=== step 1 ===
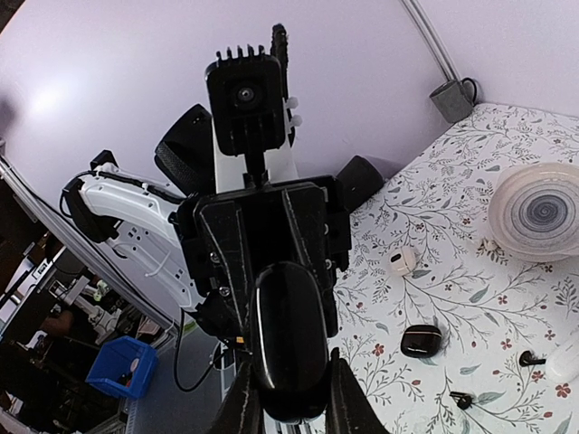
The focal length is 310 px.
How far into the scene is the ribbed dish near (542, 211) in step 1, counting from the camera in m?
0.345
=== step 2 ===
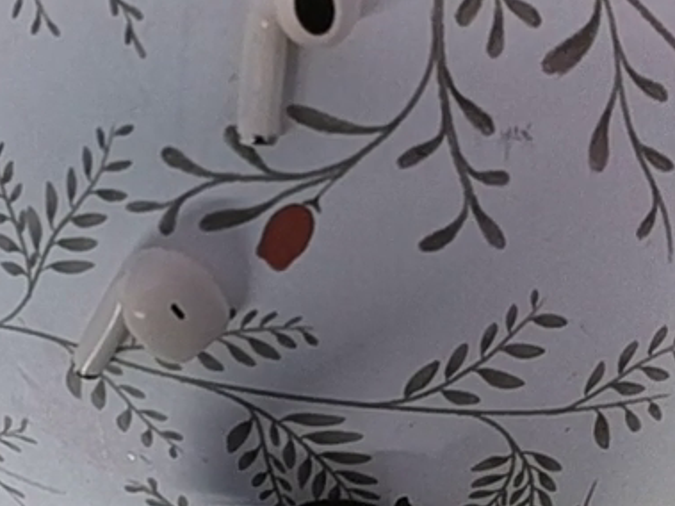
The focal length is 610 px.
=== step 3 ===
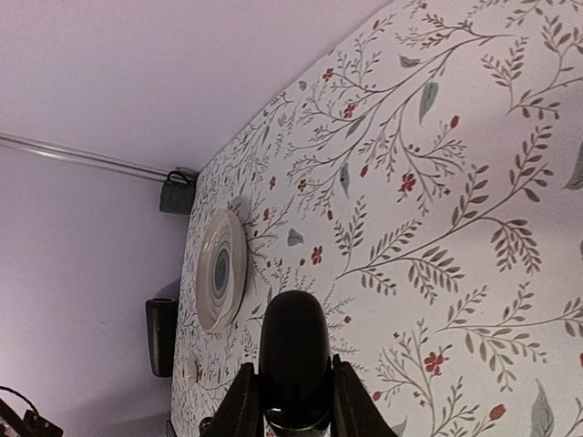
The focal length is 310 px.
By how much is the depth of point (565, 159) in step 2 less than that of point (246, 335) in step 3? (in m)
0.276
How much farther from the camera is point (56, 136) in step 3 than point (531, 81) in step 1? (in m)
0.162
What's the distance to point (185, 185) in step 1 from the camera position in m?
0.243
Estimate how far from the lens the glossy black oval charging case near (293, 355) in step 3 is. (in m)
0.084
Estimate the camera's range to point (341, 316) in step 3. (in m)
0.226
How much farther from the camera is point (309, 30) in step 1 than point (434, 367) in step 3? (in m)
0.457
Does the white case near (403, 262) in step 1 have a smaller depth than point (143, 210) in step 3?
Yes.
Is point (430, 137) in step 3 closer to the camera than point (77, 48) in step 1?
Yes.
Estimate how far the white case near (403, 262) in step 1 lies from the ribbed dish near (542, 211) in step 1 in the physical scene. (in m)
0.235
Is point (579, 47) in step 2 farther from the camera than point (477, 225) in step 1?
No.
